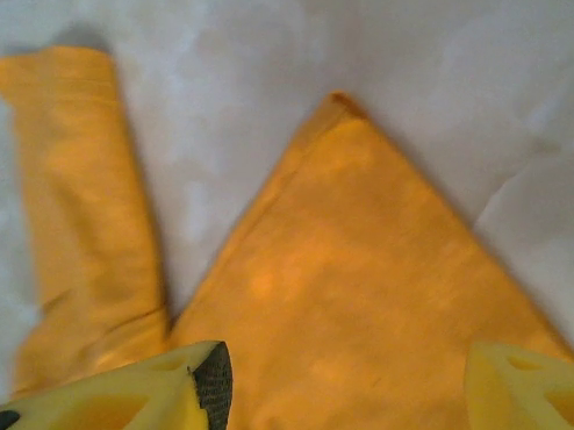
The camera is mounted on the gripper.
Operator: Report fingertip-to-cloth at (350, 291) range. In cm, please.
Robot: 4.9 cm.
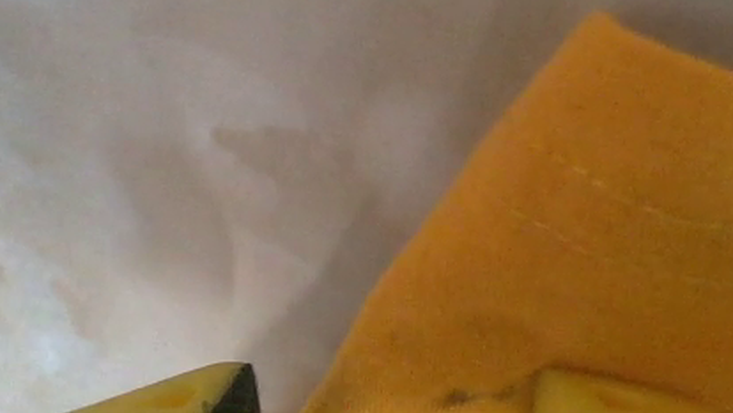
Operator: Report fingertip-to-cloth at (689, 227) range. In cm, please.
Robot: 4.5 cm.
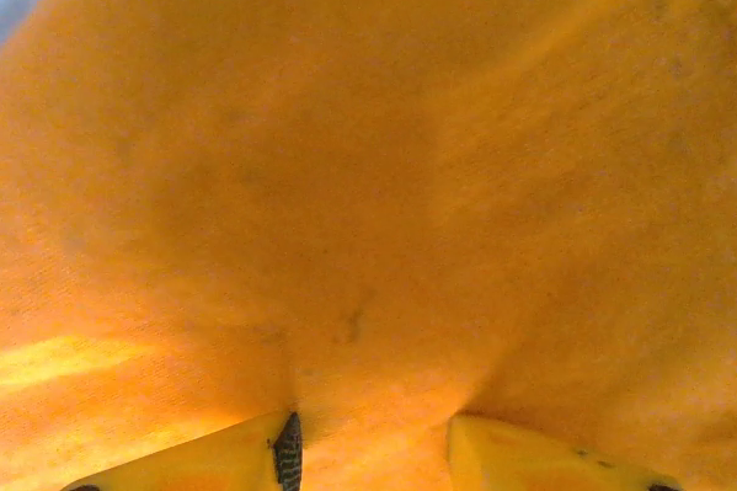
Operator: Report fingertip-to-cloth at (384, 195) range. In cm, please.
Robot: 4.9 cm.
